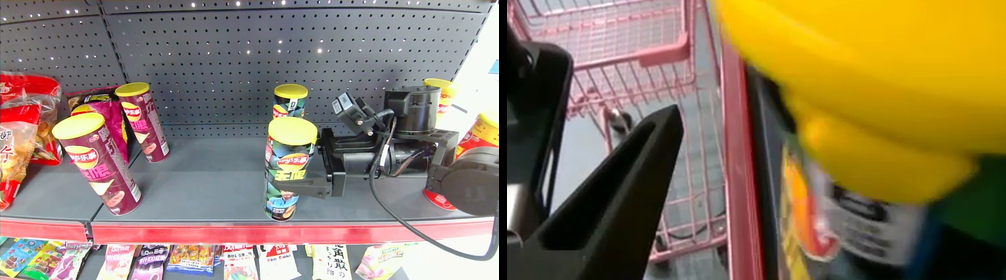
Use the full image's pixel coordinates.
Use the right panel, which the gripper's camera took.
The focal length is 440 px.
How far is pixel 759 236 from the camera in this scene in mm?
278

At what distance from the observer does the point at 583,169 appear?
4.892ft

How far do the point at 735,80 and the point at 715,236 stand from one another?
2.964 ft

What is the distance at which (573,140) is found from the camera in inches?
62.07

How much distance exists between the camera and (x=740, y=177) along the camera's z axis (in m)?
0.30

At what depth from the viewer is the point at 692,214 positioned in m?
1.26

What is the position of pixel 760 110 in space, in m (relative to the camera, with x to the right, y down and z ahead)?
(0.004, -0.022, 0.333)

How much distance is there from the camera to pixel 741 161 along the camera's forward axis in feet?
1.02

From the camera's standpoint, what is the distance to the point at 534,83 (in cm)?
55.3

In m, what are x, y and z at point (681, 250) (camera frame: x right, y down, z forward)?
(-0.181, 0.280, 1.147)

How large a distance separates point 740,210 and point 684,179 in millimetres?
1105

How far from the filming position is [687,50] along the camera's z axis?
71.6 centimetres

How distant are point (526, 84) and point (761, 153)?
362 millimetres

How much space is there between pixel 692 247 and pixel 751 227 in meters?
0.90
